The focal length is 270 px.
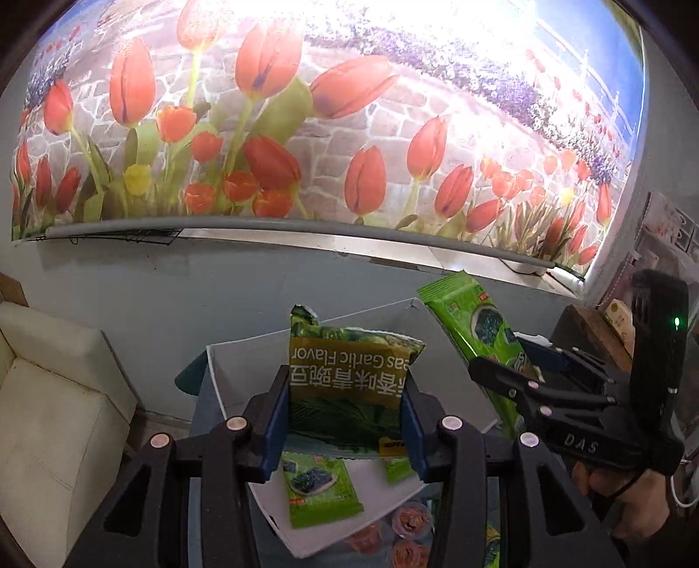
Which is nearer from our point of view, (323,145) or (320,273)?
(323,145)

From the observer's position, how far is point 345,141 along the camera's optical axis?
305 mm

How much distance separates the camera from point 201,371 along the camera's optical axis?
453 mm

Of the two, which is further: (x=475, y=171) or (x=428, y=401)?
(x=475, y=171)

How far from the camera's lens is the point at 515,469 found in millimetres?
57

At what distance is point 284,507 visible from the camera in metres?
0.220

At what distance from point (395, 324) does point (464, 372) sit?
0.120 meters

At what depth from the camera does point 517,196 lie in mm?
393

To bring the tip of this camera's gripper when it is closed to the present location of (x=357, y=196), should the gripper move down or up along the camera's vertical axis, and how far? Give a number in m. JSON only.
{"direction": "up", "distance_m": 0.184}

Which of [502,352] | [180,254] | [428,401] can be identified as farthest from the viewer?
[180,254]

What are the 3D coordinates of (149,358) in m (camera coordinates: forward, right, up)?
(0.531, -0.487, -0.140)

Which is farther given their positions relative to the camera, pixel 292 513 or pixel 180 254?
pixel 180 254

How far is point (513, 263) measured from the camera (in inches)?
21.96

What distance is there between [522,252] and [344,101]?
46.8 centimetres

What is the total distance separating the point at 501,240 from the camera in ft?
1.496

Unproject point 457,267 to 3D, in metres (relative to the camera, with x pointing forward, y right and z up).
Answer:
(0.490, 0.219, 0.067)

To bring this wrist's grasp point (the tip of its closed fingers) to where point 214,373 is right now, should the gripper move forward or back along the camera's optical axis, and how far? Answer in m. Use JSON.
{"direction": "forward", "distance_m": 0.104}

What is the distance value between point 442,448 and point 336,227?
0.346m

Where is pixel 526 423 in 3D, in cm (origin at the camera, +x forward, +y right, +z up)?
(10.9, 9.8, -6.5)

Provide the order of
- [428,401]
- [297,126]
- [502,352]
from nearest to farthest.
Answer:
[428,401], [502,352], [297,126]

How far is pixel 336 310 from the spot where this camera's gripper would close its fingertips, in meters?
0.364

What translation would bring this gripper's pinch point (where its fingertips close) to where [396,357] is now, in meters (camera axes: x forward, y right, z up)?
(-0.027, 0.021, 0.013)

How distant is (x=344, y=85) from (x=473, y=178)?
0.243 metres

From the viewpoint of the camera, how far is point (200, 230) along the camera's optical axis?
1.304 feet

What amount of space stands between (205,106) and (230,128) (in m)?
0.049

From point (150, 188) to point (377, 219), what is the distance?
1.121ft

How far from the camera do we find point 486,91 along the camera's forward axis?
26.3cm
